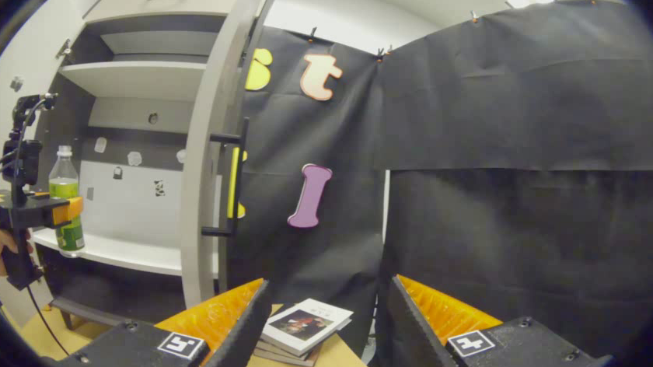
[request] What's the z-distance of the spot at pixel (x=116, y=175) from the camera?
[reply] 52.0cm
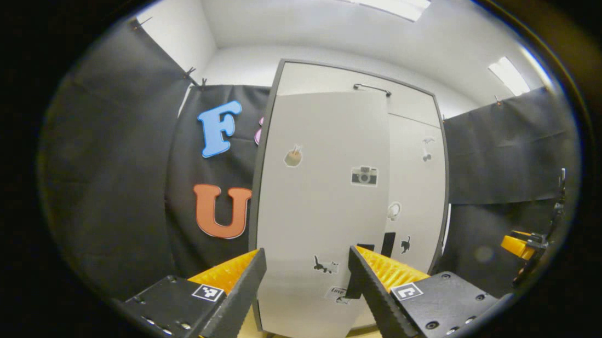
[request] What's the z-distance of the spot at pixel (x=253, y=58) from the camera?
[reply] 124.7cm
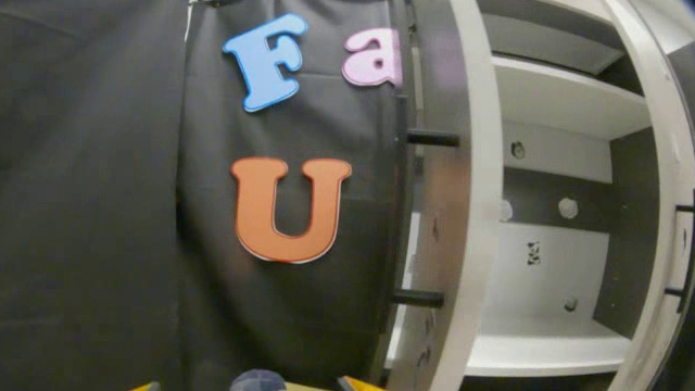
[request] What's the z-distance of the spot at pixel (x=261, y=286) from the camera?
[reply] 86.3cm
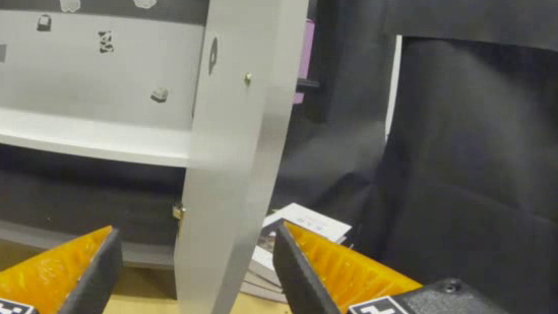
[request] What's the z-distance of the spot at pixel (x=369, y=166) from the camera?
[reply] 129.0cm
